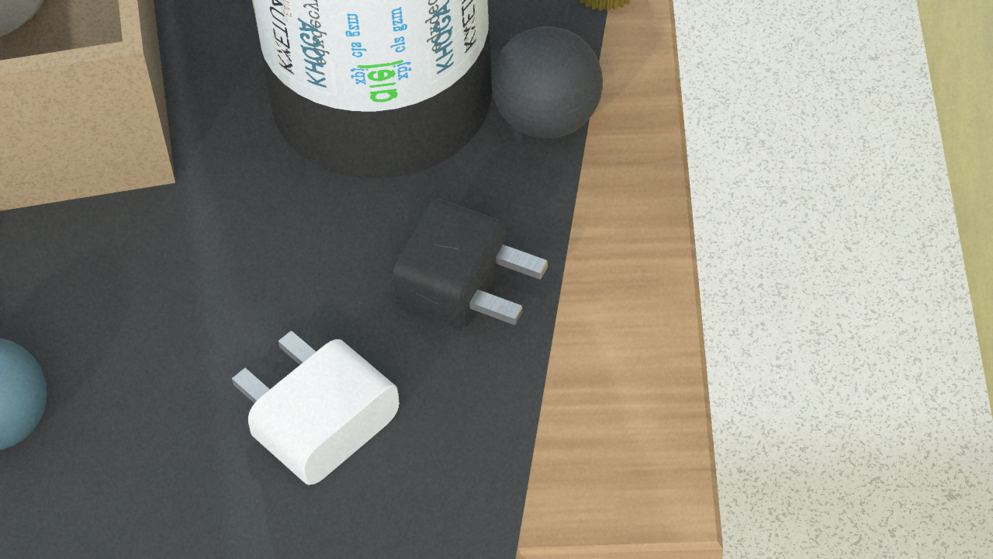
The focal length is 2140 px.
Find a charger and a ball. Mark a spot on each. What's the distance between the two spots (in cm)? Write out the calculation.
Charger: pixel (319, 407), depth ≈ 73.6 cm
Ball: pixel (547, 82), depth ≈ 79.9 cm
Difference in the image plane ≈ 14.2 cm
Depth difference = 79.9 - 73.6 = 6.3 cm
Distance = √(difference in the image plane² + depth difference²) = √(14.2² + 6.3²) = 15.5 cm
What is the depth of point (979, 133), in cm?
156.4
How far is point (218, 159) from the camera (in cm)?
83.1
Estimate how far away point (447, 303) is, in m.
0.768
